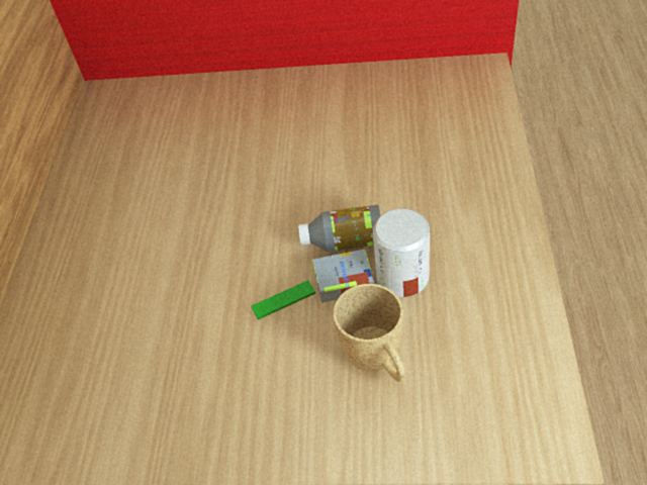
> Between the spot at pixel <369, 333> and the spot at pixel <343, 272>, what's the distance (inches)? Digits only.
4
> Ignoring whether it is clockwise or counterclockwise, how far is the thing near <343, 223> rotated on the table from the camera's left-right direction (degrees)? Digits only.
5
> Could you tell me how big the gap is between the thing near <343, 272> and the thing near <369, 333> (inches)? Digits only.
2
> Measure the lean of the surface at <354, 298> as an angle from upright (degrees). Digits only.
2
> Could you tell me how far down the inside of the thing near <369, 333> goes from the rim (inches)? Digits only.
3
